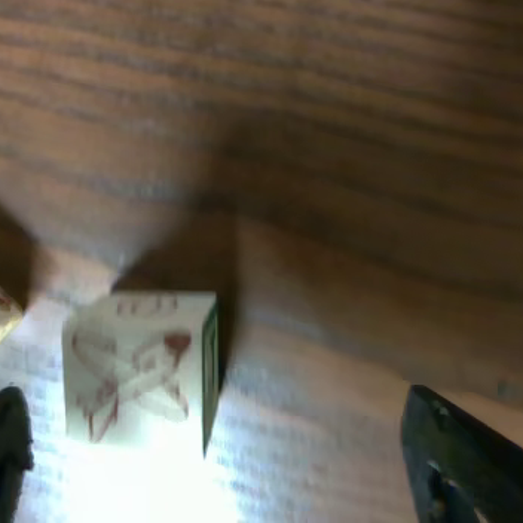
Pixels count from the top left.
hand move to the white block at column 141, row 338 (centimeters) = left 1.4, then up 1.4, then forward 1.2
